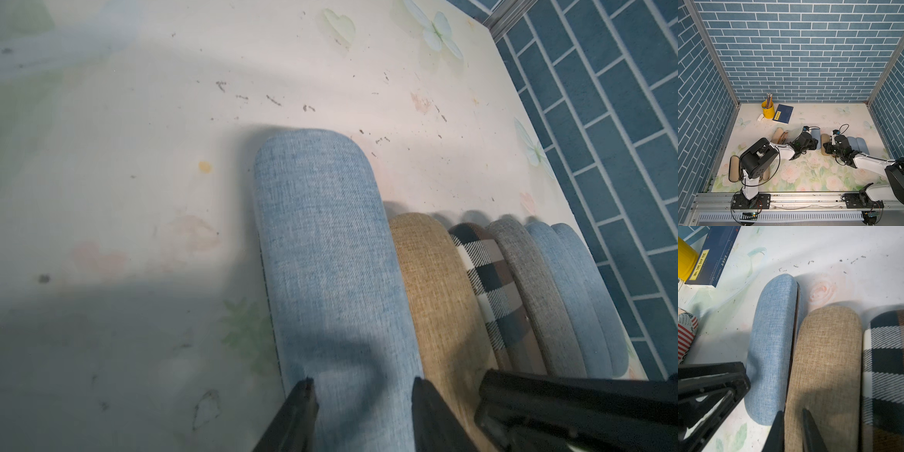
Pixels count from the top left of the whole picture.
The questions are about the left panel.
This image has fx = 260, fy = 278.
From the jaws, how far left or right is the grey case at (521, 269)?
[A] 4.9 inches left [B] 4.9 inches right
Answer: [B] 4.9 inches right
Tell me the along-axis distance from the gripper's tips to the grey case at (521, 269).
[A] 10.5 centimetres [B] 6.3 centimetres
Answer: [A] 10.5 centimetres
